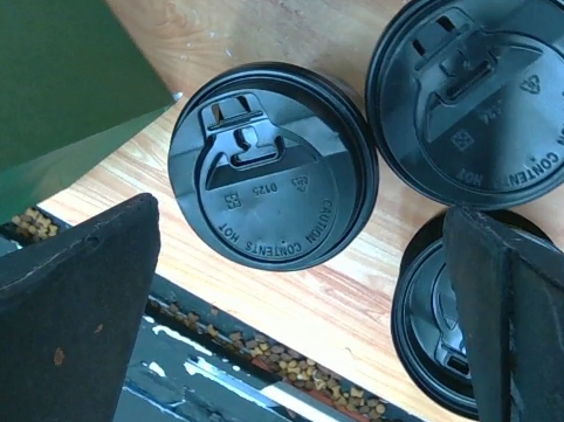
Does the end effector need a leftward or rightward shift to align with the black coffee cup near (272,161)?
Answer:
From what I can see, left.
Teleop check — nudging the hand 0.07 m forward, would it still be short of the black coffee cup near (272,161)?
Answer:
No.
